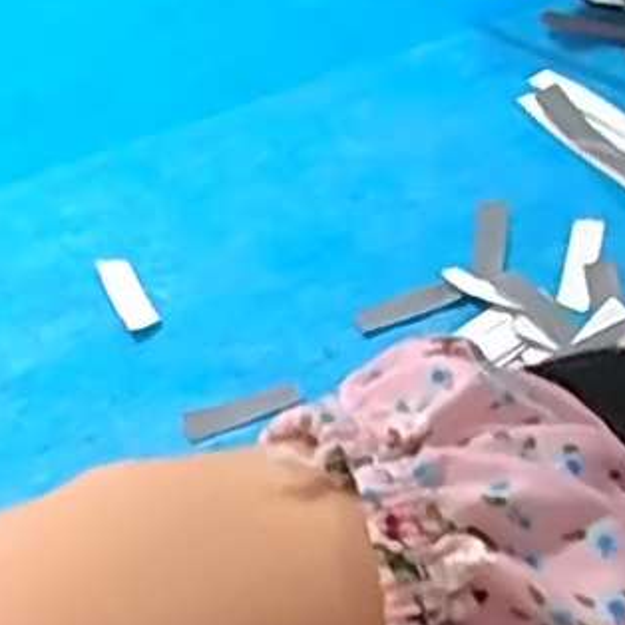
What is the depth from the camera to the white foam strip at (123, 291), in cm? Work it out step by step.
Opposite edges: (105, 258), (146, 332)
Physical size parallel to the image plane ≈ 3.6 cm
Size in pixels = √((146 - 105)² + (332 - 258)²) = 85 px
Focal length ≈ 1290 px
Distance from the camera = focal length · physical size / size in pixels = 1290 · 3.6 / 85 = 54.6 cm
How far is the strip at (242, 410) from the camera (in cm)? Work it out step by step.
Opposite edges: (183, 430), (301, 395)
Physical size parallel to the image plane ≈ 4.8 cm
Size in pixels = √((301 - 183)² + (430 - 395)²) = 123 px
Distance from the camera = focal length · physical size / size in pixels = 1290 · 4.8 / 123 = 50.3 cm
